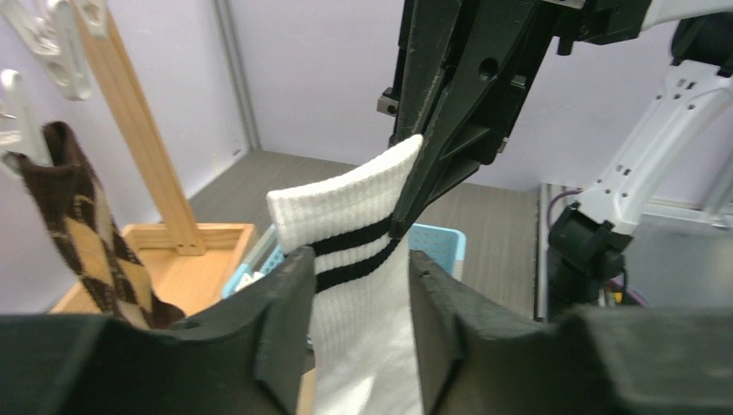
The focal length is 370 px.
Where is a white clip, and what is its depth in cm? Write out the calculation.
Location: (47, 32)
Edge pixels: (34, 55), (76, 24)
Size in the image = √((76 − 34)² + (55 − 24)²) = 52 px
True size ≈ 2.7 cm
Depth = focal length × true size / size in the image = 370 × 2.7 / 52 = 19.2 cm
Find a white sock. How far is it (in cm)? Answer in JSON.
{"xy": [332, 213], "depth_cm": 14.5}
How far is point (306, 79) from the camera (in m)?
0.853
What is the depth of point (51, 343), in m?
0.032
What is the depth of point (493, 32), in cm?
15.1
